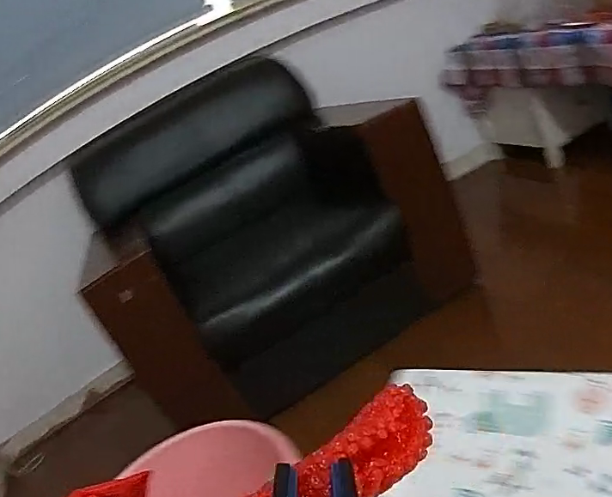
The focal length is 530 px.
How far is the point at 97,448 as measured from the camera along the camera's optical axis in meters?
1.53

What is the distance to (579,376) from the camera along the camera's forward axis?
13.47 inches

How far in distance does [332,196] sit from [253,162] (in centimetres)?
28.5

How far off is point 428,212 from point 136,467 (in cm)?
99.8

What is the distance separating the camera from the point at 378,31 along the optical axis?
190.9 cm

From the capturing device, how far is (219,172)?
1.59 meters

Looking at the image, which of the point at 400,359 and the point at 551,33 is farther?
the point at 551,33

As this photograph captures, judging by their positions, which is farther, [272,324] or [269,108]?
[269,108]

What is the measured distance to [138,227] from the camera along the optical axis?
134.6 centimetres

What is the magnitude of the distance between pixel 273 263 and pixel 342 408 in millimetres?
380

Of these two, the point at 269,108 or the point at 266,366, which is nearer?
the point at 266,366

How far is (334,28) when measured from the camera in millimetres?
1852

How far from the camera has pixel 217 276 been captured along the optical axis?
51.55 inches

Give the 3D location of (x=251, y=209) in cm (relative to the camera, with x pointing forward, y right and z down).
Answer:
(156.1, -16.0, -11.8)

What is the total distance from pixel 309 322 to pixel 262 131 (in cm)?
69.9

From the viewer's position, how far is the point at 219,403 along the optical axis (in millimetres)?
1204

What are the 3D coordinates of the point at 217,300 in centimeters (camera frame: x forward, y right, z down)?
(119.3, -20.3, 11.5)
